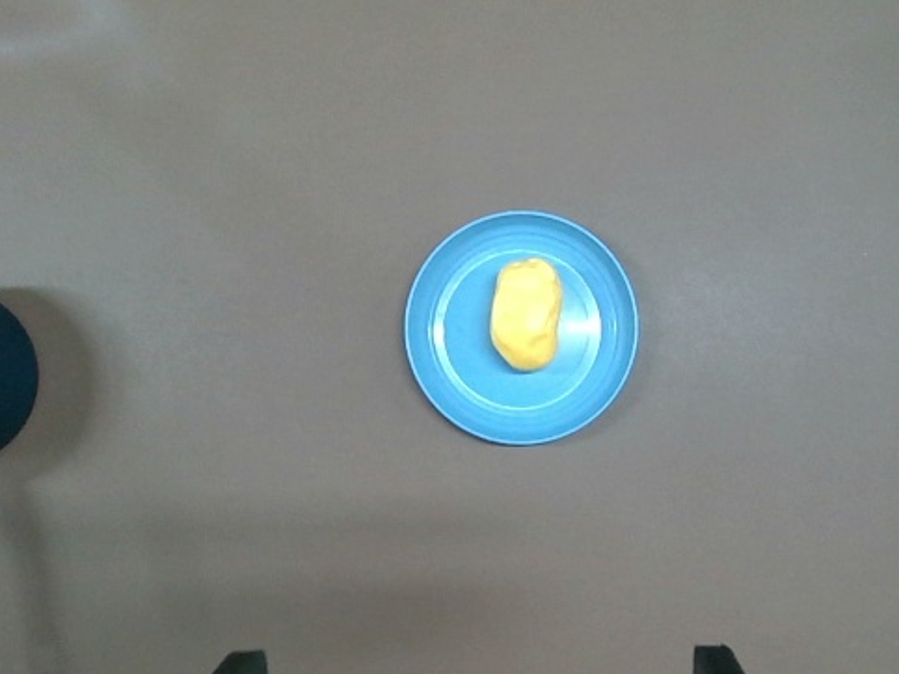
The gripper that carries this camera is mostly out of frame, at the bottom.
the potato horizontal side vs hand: right
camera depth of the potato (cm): 57.7
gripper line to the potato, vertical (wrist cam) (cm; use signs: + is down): -7.7
